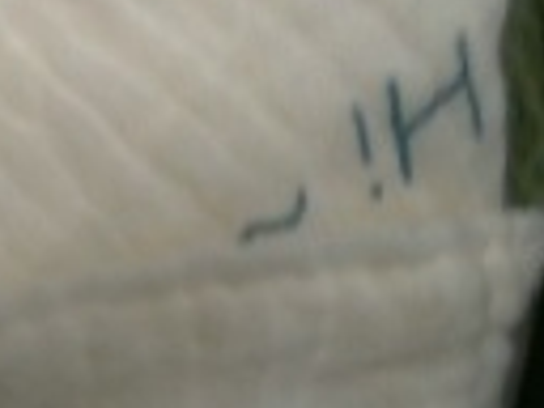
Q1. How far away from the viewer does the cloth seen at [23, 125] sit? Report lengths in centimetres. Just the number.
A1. 9

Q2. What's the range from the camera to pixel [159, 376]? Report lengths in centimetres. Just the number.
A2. 9

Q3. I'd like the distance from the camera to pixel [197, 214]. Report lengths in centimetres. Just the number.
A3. 9

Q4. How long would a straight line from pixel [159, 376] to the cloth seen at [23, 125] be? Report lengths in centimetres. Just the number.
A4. 3

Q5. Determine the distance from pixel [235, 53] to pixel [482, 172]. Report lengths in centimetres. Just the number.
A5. 3

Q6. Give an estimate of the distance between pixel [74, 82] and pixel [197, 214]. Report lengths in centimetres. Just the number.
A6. 2

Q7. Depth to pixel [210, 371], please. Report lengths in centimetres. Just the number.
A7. 9

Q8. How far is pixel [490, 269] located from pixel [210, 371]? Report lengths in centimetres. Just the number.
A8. 3

